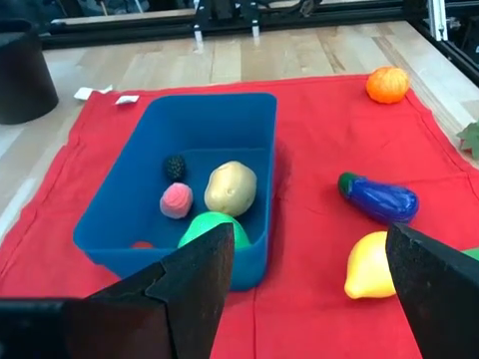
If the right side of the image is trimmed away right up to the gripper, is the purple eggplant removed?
yes
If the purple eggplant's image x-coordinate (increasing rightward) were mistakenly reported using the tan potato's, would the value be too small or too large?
too small
